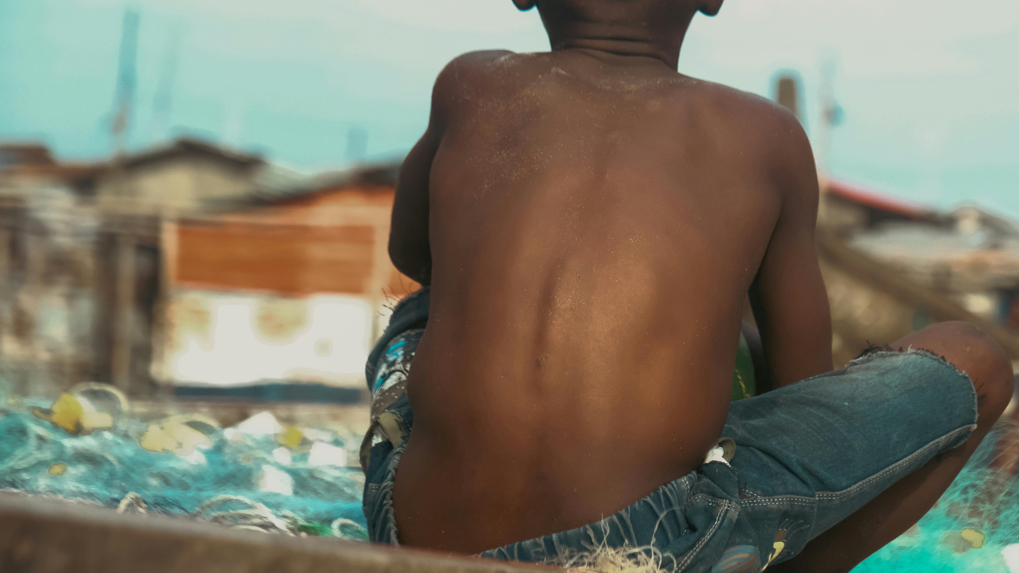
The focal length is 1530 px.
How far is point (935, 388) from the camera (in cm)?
137.6
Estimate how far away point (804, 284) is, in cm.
139.5
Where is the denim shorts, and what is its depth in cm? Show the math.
Location: (743, 474)
Edges: (368, 484), (974, 426)
Apparent size = √((974 − 368)² + (484 − 426)²) = 609 px
Physical size ≈ 52.3 cm
Depth = focal length × physical size ÷ apparent size = 1530 × 52.3 ÷ 609 = 131.4 cm
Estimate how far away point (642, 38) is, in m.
1.384
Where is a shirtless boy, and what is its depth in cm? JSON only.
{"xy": [639, 282], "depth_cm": 124.7}
